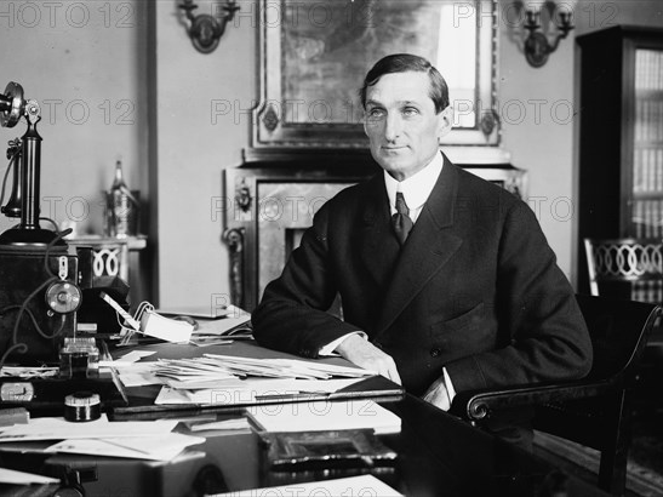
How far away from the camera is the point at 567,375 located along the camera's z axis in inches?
77.9

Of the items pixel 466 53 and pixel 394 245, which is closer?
pixel 394 245

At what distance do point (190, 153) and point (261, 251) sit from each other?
26.9 inches

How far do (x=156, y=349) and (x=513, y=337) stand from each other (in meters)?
0.82

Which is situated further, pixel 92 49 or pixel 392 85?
pixel 92 49

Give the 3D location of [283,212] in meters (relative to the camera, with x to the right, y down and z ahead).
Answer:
(-0.28, -0.21, 5.19)

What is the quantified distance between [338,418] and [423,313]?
781 mm

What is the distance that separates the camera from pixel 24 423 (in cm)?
135

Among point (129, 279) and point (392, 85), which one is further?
point (129, 279)

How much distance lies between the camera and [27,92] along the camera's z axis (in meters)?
5.25

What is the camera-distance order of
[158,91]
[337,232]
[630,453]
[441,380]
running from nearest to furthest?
1. [441,380]
2. [337,232]
3. [630,453]
4. [158,91]

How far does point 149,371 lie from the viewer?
1737 mm

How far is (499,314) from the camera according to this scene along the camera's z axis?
85.2 inches

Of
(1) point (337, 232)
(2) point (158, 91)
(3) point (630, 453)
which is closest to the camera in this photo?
(1) point (337, 232)

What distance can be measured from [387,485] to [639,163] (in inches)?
198

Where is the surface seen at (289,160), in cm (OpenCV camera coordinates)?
(-24, -51, 519)

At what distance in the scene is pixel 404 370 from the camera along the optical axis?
211cm

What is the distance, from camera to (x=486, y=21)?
5514mm

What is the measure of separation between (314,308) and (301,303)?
1.4 inches

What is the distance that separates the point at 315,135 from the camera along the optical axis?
528 cm

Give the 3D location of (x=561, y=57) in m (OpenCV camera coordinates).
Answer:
(1.46, -1.21, 5.71)

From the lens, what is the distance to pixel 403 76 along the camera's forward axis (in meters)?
2.22

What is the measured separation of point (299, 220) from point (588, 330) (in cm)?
318
